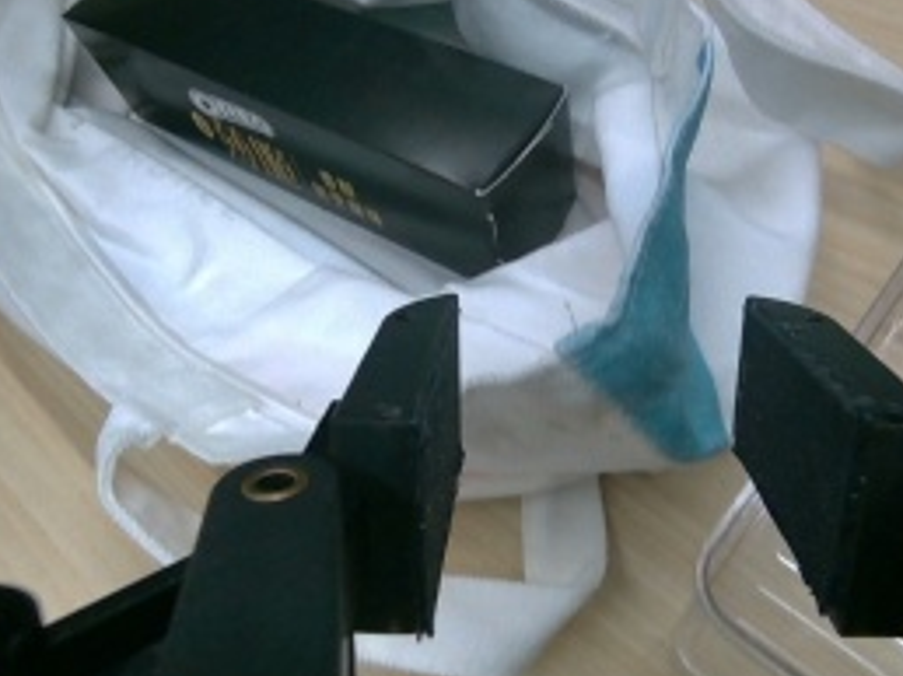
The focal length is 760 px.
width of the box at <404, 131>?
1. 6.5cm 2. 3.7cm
1

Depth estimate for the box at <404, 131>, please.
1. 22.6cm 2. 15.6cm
1

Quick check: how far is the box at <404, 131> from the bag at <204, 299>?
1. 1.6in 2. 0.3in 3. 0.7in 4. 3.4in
4

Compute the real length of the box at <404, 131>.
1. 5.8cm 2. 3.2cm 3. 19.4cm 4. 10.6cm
3

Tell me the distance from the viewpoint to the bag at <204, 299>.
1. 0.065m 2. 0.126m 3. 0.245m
3

